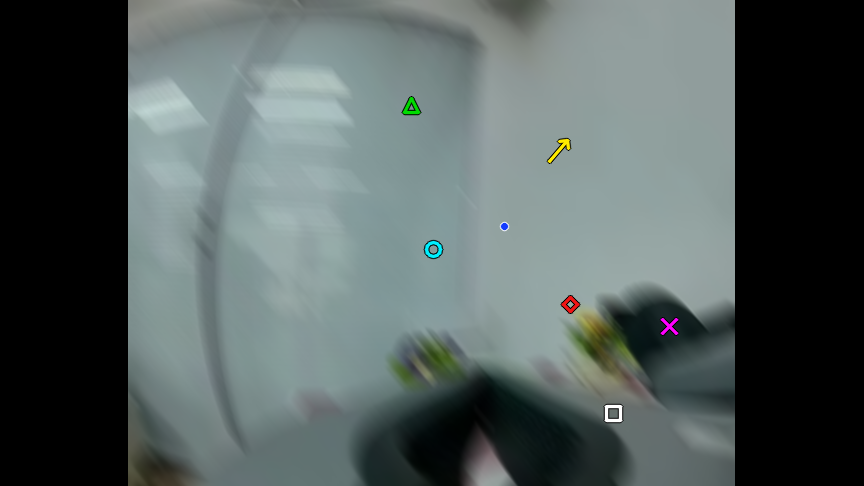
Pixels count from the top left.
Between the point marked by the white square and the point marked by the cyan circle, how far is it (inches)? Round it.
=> Roughly 34 inches
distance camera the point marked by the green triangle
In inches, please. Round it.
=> Roughly 37 inches
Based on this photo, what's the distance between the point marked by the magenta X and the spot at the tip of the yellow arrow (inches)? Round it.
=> Roughly 34 inches
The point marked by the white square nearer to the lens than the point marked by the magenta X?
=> Yes
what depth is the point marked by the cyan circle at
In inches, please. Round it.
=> Roughly 36 inches
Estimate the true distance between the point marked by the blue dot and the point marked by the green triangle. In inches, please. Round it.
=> Roughly 27 inches
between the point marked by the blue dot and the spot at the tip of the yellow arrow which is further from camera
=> The point marked by the blue dot
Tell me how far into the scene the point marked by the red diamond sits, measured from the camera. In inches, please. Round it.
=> Roughly 25 inches
